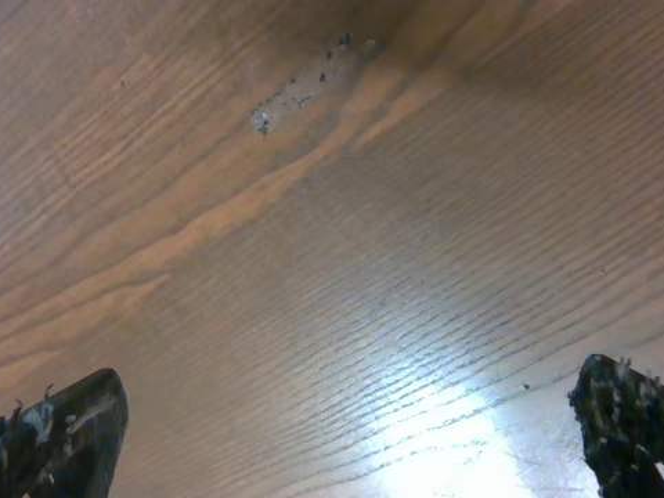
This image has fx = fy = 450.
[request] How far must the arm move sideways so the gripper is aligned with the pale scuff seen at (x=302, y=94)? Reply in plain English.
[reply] Centering the tool tip on the pale scuff seen at (x=302, y=94) calls for a sideways translation of 21 millimeters to the left.
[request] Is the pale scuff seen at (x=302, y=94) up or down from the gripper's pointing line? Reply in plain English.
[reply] In the gripper frame, pointing straight at the pale scuff seen at (x=302, y=94) requires the gripper to move up.
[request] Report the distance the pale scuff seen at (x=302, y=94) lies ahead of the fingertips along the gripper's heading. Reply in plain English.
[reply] The forward offset of the pale scuff seen at (x=302, y=94) from the gripper's fingertips along the gripper's pointing direction is 192 millimeters.
